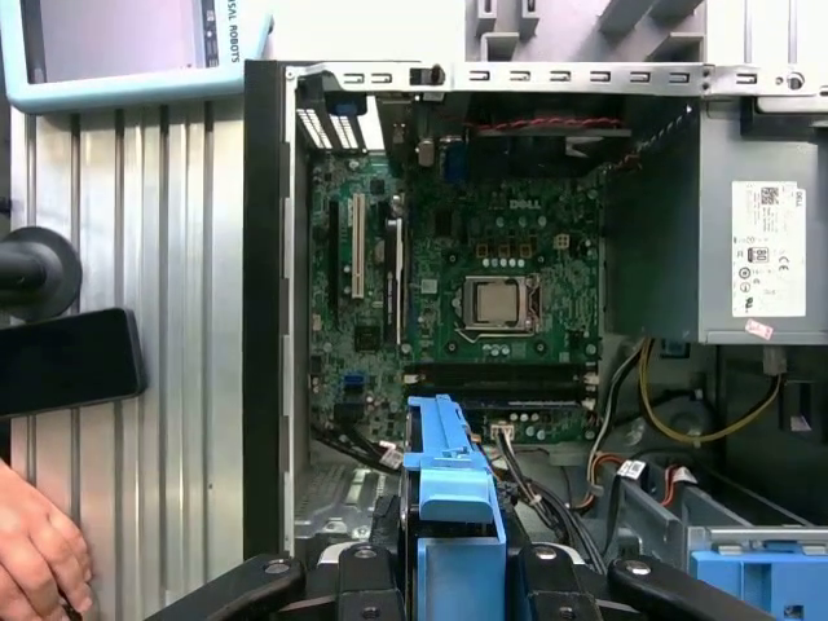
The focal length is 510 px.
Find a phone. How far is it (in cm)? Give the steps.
Pixel: (75, 361)
Opposite edges: (59, 319), (75, 407)
Size in pixels = √((75 − 59)² + (407 − 319)²) = 89 px
Actual size ≈ 7.8 cm
Depth = focal length × actual size ÷ size in pixels = 510 × 7.8 ÷ 89 = 44.7 cm
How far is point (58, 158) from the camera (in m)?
0.45
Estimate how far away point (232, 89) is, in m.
0.42
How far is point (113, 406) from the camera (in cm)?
45.0
